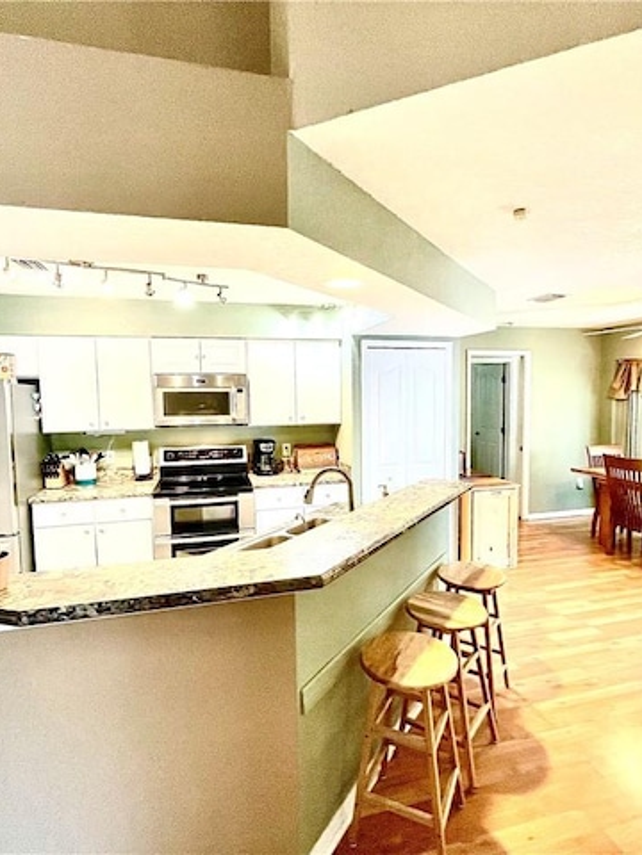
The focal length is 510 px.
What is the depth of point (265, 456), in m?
4.46
